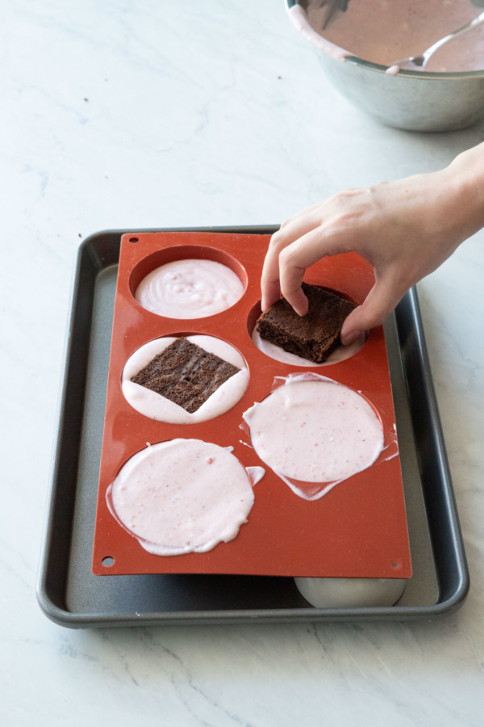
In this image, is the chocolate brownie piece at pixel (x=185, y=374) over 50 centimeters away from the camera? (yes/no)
yes
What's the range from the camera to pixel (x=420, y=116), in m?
Its depth is about 0.801 meters.
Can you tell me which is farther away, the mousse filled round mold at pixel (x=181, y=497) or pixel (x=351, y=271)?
Pixel (x=351, y=271) is further.
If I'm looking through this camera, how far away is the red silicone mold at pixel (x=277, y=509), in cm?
58.6 centimeters.
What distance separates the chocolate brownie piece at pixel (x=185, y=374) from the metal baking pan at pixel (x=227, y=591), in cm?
They're about 13.8 centimeters apart.
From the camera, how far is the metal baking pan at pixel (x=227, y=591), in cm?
59.2 centimeters from the camera.
